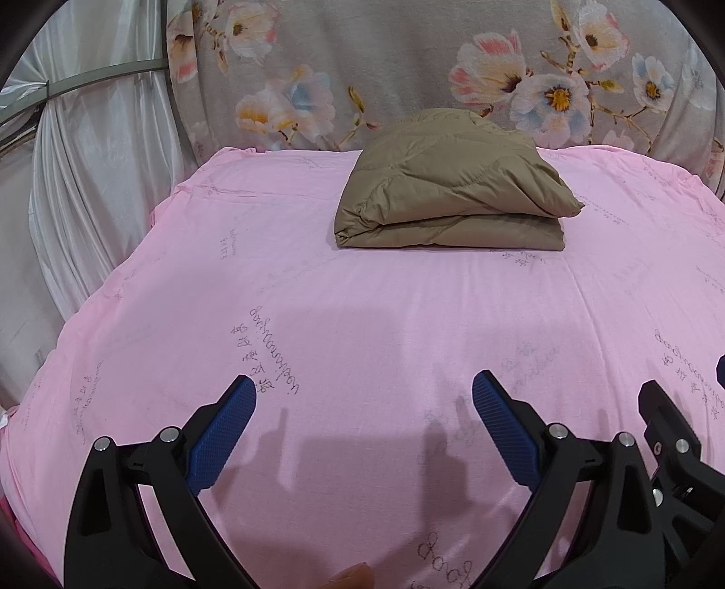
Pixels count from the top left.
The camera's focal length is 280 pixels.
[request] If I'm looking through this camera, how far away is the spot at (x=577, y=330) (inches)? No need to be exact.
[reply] Its depth is about 6 inches.
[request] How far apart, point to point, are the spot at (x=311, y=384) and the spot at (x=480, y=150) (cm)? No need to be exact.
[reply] 26 centimetres or so.
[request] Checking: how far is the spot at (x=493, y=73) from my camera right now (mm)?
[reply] Approximately 394 millimetres.
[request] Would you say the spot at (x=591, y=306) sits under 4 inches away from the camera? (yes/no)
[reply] no
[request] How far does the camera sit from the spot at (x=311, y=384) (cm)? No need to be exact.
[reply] About 17 centimetres from the camera.
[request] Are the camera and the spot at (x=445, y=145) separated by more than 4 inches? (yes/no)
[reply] yes
